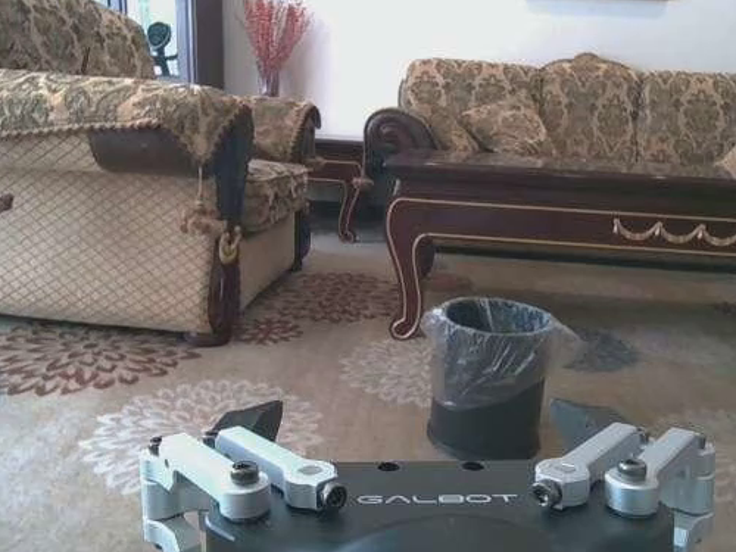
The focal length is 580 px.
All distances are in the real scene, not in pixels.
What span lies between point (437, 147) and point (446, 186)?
1204 mm

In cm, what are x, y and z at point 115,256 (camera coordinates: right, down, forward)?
(-65.4, -4.9, 152.6)

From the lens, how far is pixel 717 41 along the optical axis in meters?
3.23

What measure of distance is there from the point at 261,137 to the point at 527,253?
1.33 meters

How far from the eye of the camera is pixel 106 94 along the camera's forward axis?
1303 millimetres

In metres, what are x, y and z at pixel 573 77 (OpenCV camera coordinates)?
(1.132, -1.095, 3.150)

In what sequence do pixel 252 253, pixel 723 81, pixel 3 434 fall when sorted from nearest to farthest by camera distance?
pixel 3 434 → pixel 252 253 → pixel 723 81

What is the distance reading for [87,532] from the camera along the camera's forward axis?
0.87 metres

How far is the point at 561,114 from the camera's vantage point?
3153 millimetres

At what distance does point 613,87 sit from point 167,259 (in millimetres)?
2647

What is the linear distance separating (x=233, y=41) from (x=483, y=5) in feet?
5.04

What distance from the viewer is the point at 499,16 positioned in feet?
11.06

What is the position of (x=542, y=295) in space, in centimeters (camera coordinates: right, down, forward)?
(66.8, 7.4, 219.6)

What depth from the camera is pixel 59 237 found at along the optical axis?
153.5 cm

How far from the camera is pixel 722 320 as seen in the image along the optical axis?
1.98m

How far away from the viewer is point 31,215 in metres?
1.53

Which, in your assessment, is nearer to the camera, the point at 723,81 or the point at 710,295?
the point at 710,295

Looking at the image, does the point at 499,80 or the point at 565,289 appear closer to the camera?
the point at 565,289

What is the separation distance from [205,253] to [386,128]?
1.45 meters

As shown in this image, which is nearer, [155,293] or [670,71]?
[155,293]

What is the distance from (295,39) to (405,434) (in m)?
2.95

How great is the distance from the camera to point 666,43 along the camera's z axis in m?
3.28

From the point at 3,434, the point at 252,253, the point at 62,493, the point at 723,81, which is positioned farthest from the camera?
the point at 723,81
